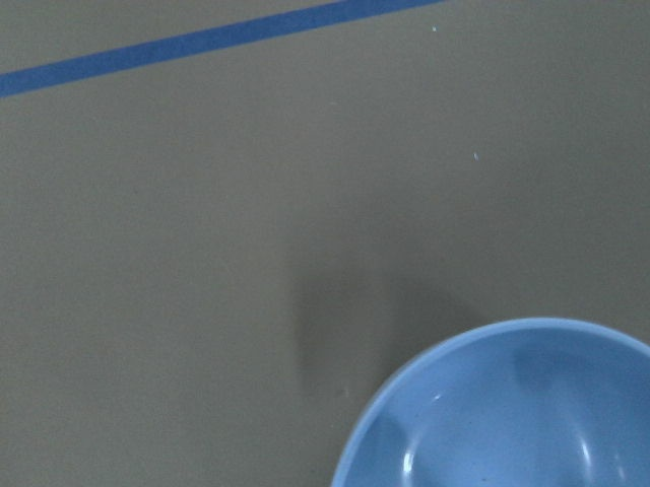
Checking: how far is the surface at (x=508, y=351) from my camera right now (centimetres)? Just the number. 18.9
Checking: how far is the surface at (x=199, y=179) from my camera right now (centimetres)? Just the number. 19.9
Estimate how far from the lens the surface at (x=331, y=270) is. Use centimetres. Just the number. 20.0
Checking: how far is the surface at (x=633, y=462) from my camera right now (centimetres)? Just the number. 18.3
